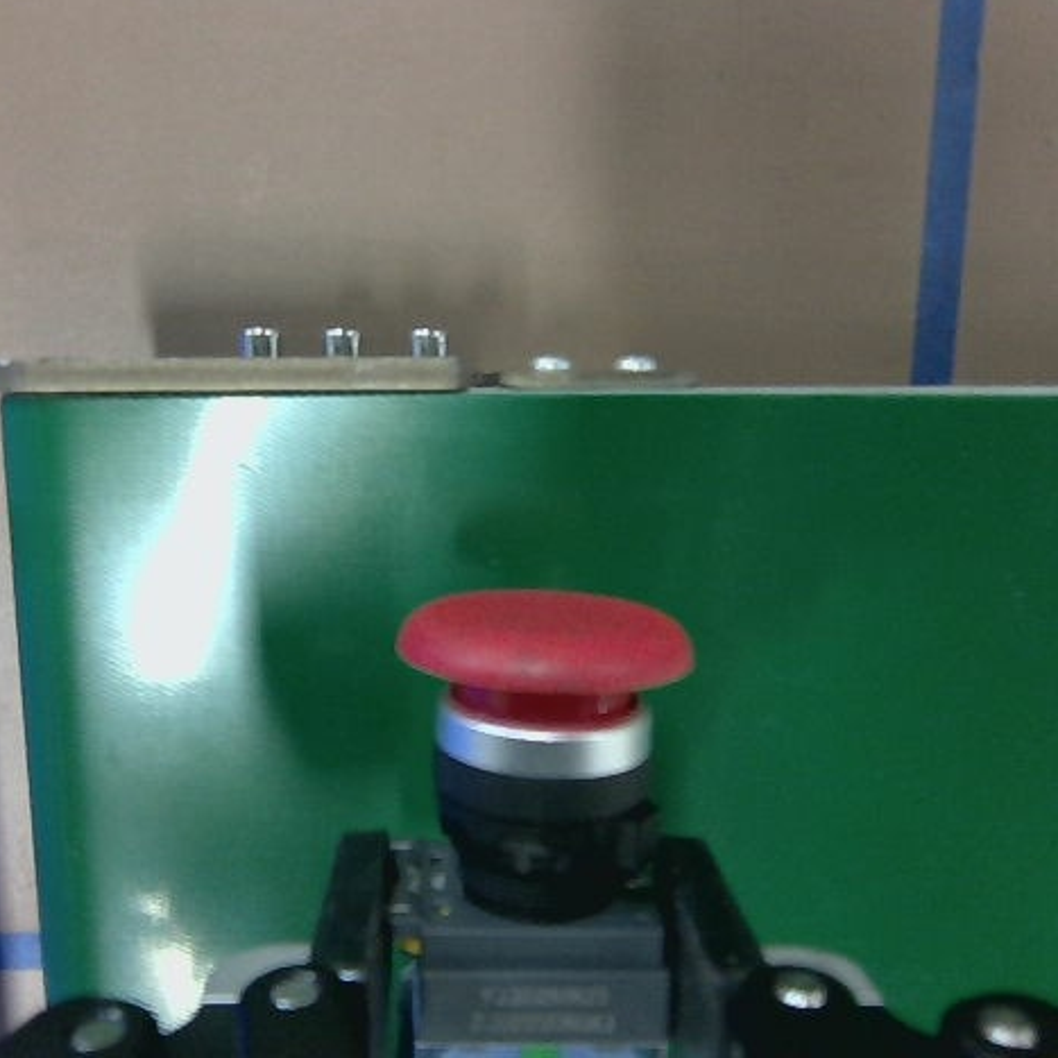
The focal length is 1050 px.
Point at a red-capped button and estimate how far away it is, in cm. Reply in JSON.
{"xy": [526, 655], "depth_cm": 14.0}
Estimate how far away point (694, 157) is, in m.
0.239
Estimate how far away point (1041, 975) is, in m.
0.196
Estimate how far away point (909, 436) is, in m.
0.180
